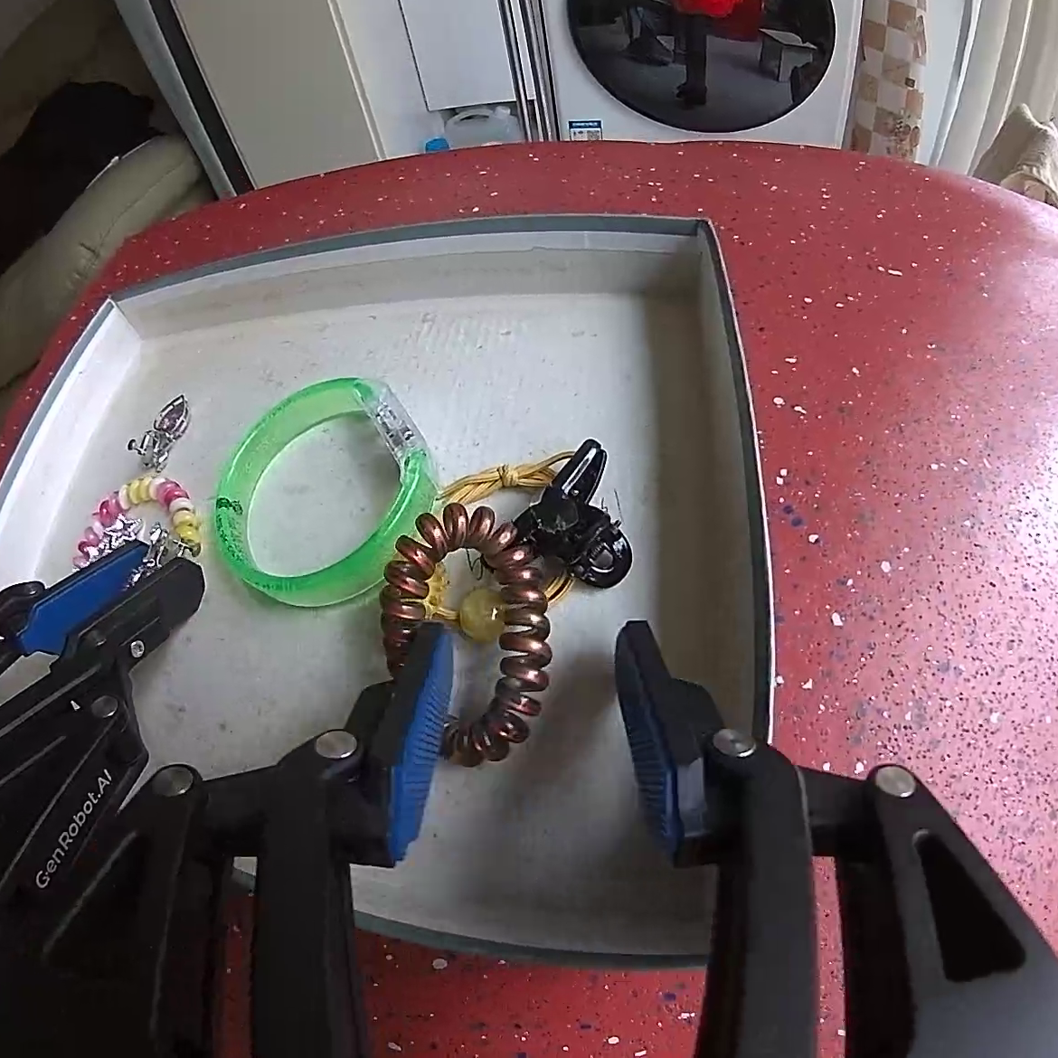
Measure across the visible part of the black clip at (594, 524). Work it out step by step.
True span ≈ 2.8 cm
Edges: (549, 484), (631, 557)
Span in pixels = sqrt((631 - 549)^2 + (557 - 484)^2) = 110 px
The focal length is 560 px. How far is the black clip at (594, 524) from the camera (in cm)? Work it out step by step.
Depth = focal length * true span / span in pixels = 560 * 2.8 / 110 = 14.3 cm
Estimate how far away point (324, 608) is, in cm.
15.0
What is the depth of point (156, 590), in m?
0.13
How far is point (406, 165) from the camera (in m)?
0.29
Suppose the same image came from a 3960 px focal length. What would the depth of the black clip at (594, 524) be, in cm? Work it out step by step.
Depth = focal length * true span / span in pixels = 3960 * 2.8 / 110 = 100.8 cm
